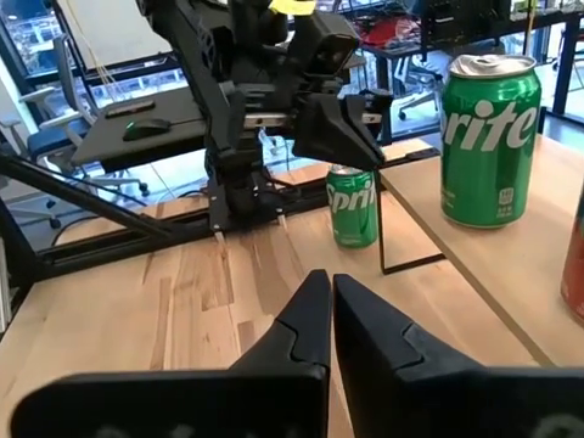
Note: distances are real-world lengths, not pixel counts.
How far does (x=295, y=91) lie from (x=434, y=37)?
6.867 feet

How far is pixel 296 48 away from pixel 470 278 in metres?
0.24

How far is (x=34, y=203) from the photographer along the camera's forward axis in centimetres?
295.1

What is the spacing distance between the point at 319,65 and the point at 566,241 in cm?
24.5

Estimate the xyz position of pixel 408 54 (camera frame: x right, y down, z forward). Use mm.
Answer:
(660, -934, 2208)

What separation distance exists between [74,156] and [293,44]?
0.84 m

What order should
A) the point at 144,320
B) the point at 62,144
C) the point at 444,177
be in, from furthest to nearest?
the point at 62,144
the point at 144,320
the point at 444,177

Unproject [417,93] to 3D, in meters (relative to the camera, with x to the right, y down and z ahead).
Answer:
(1.058, -1.056, 3.269)

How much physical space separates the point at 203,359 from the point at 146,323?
115 mm

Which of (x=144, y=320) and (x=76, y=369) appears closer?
(x=76, y=369)

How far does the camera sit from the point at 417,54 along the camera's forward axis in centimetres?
216.0

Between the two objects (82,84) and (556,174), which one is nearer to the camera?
(556,174)

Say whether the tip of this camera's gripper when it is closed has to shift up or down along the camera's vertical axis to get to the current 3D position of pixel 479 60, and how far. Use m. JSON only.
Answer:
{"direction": "up", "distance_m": 0.131}

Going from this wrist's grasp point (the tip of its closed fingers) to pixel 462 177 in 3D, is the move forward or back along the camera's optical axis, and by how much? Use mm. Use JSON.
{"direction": "forward", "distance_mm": 190}

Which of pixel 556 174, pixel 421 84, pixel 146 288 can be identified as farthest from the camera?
pixel 421 84

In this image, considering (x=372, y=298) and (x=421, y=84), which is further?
(x=421, y=84)

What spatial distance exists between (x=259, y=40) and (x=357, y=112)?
0.12m

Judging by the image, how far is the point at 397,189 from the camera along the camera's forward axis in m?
0.40

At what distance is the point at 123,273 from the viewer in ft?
2.04

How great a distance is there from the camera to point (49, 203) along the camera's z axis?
2.90 meters

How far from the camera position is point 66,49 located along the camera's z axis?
2664mm

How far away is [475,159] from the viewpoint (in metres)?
0.28

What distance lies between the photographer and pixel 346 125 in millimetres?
335

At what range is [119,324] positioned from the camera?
52.0cm

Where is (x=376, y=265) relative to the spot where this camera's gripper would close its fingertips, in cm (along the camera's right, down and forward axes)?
(10.1, 4.5, 42.1)

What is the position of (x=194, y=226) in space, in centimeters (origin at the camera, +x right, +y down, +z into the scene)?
(-16.4, 1.3, 66.9)

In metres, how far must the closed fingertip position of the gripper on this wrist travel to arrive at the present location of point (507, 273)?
0.21
